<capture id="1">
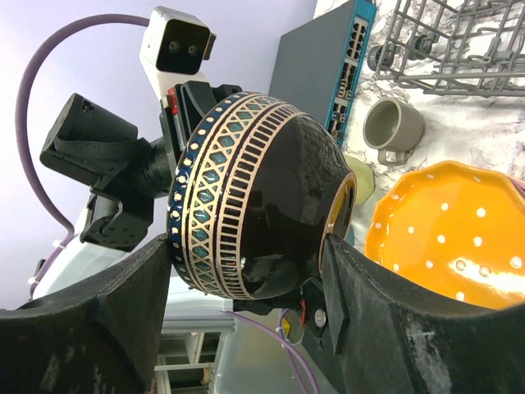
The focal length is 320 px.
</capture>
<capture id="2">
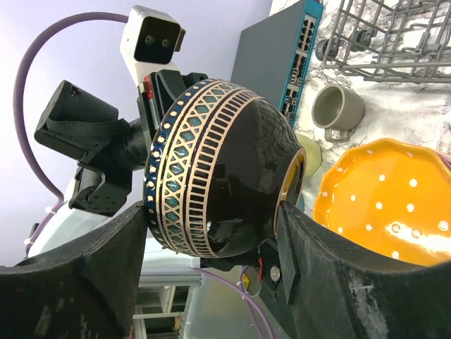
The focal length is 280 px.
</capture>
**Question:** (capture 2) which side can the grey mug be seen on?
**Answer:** right

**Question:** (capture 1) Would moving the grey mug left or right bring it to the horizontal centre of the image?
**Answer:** left

